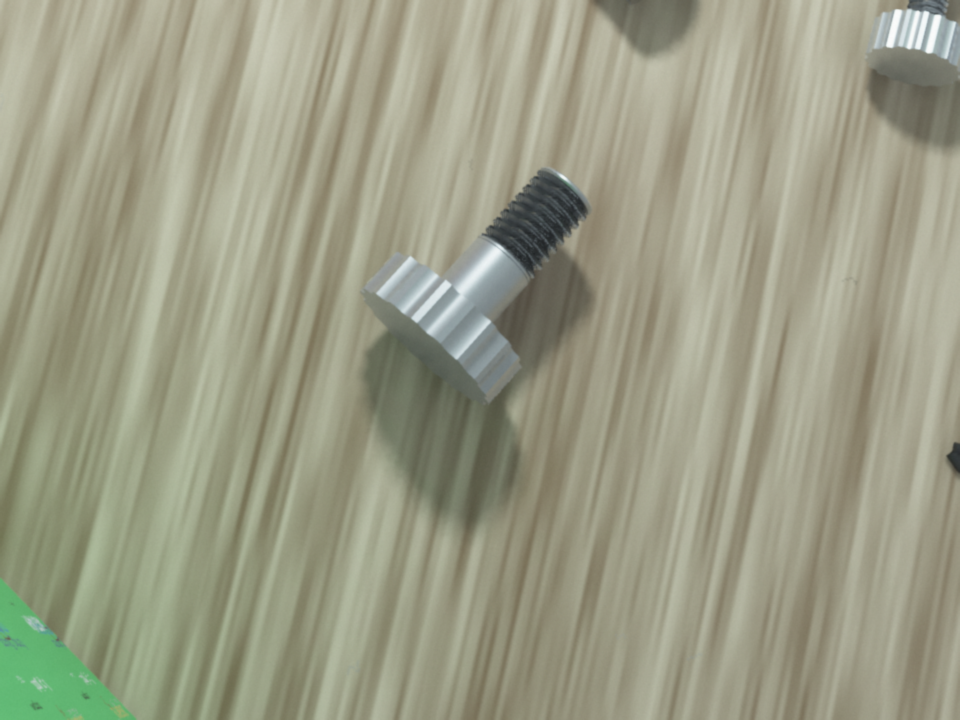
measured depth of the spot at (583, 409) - 53.9 cm.
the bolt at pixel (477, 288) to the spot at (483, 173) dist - 5.4 cm.
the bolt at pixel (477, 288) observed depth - 50.7 cm.
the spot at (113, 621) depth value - 51.8 cm.
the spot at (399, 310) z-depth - 49.4 cm.
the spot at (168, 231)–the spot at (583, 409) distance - 13.2 cm.
